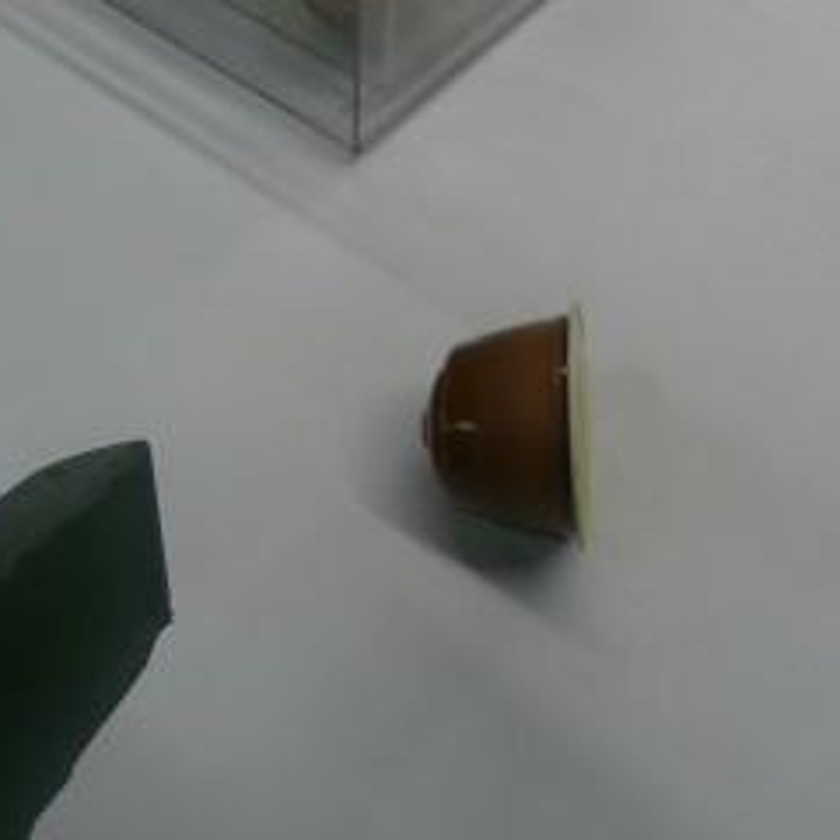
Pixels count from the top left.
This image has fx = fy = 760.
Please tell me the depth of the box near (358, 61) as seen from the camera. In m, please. I'd say 0.210 m.
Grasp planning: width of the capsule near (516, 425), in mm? The capsule near (516, 425): about 33 mm.
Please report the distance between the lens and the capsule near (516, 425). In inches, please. The camera is 5.8 in from the capsule near (516, 425).
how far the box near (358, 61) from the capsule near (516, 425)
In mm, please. ~124 mm
